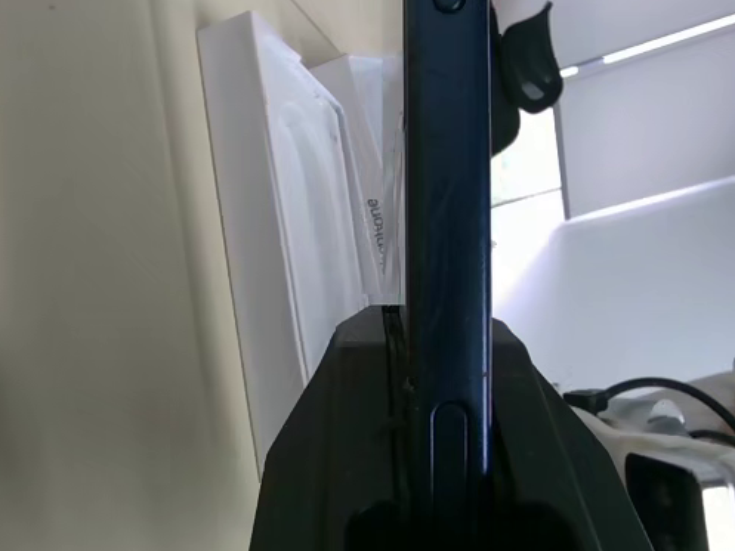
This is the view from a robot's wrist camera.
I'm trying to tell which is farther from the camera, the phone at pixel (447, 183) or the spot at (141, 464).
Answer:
The spot at (141, 464).
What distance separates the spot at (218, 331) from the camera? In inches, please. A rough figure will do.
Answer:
7 in.
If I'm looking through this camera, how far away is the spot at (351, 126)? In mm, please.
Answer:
300 mm.
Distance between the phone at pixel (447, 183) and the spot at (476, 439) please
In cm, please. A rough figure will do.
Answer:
3 cm.
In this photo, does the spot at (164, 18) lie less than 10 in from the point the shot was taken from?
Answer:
Yep.
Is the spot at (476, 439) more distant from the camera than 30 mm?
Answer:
Yep.
